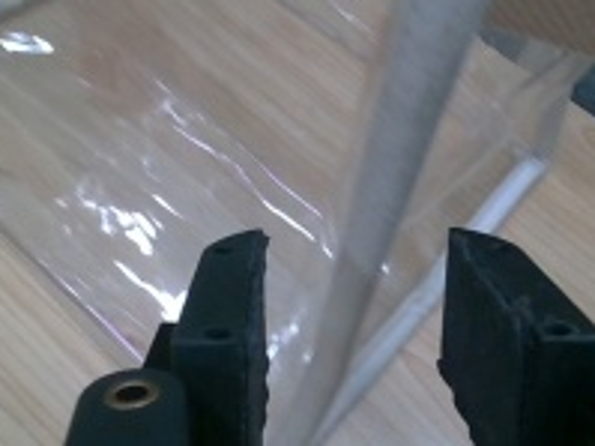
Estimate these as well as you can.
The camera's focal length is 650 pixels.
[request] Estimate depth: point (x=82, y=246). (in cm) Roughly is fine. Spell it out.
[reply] Twenty-four centimetres.
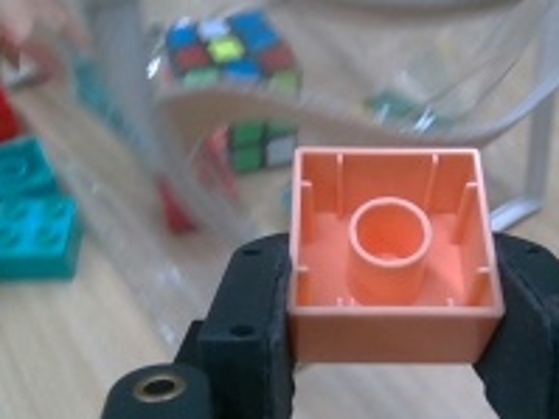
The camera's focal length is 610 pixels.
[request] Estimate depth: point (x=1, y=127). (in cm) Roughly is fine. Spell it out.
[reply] Thirty-three centimetres.
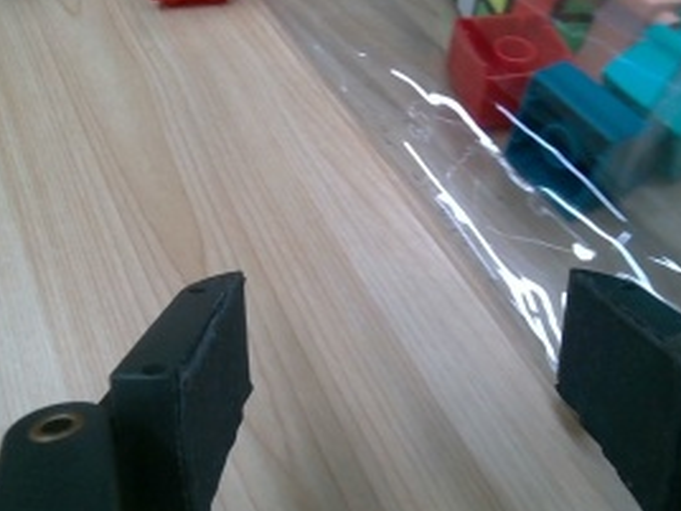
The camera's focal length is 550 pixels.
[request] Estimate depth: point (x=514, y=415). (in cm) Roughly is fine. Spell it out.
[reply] Thirteen centimetres.
